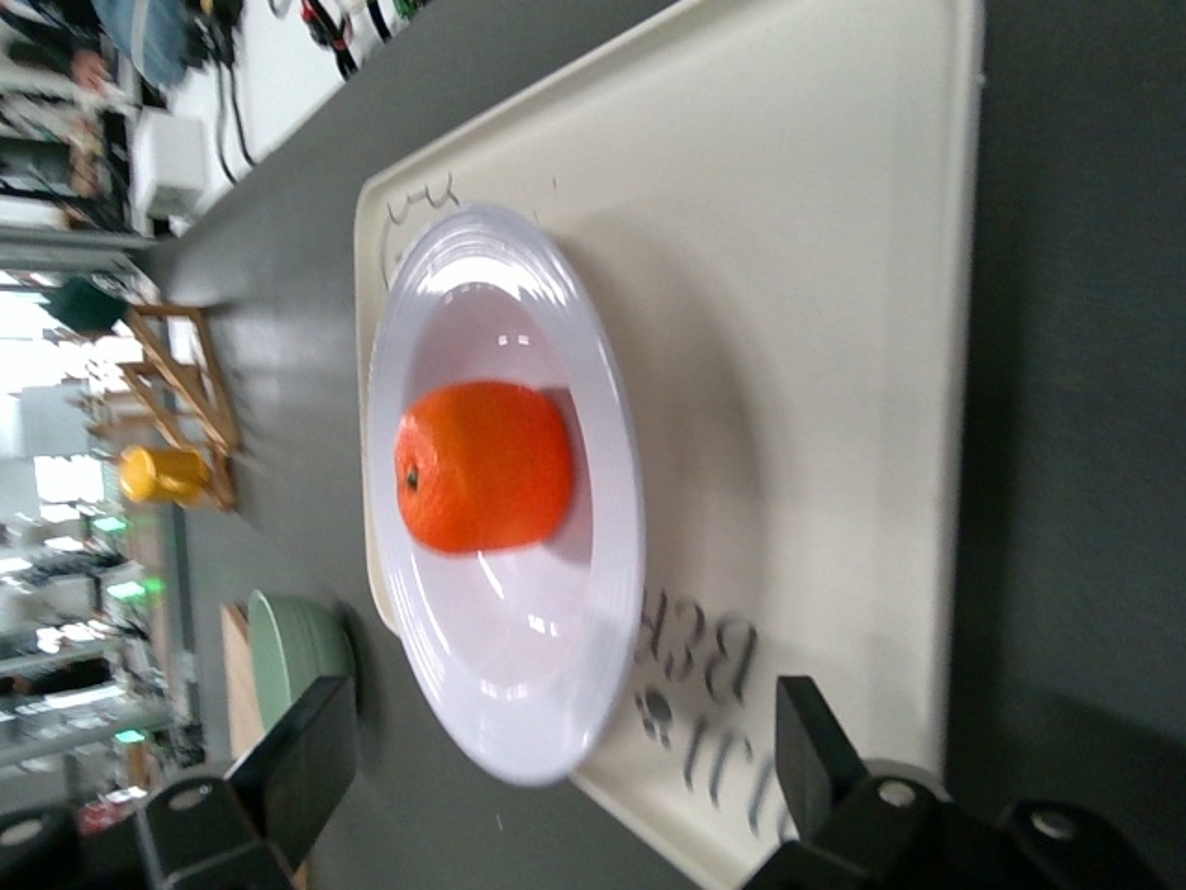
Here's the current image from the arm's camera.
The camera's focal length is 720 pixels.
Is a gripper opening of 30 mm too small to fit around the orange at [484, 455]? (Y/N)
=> Y
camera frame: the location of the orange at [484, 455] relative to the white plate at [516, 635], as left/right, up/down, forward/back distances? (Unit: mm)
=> left by 3, up by 81, back by 70
